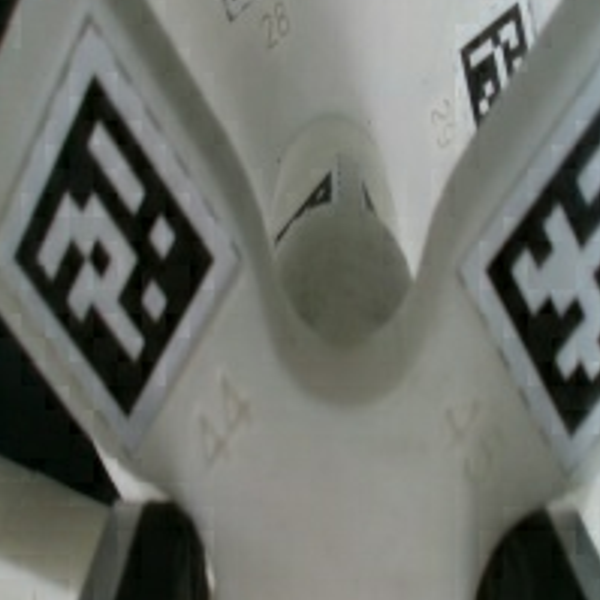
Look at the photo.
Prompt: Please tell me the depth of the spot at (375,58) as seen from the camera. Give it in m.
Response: Estimated at 0.162 meters.

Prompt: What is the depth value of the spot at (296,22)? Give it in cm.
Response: Estimated at 16.0 centimeters.

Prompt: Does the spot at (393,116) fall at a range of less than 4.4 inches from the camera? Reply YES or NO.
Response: NO.

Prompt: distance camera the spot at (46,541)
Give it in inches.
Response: Its depth is about 7.9 inches.

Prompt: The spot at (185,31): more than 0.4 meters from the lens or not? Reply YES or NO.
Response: NO.

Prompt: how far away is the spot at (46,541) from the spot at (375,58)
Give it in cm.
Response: approx 16.9 centimeters

